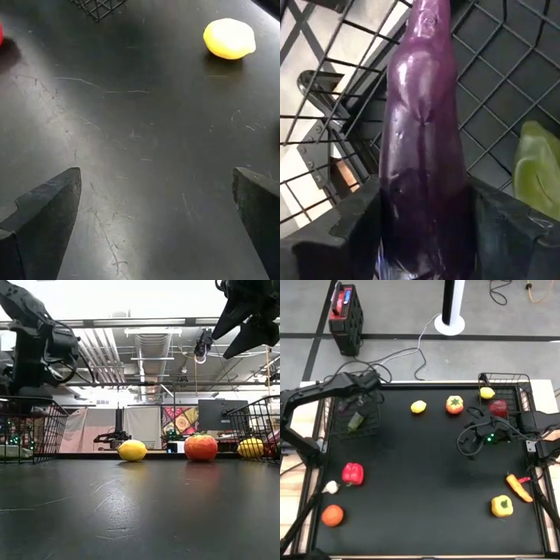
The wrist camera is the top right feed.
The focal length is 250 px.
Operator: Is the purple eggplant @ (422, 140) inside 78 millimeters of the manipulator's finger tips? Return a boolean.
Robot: True
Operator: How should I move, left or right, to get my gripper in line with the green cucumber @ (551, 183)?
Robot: Right
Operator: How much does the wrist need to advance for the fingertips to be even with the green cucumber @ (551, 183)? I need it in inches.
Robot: 1.5 inches
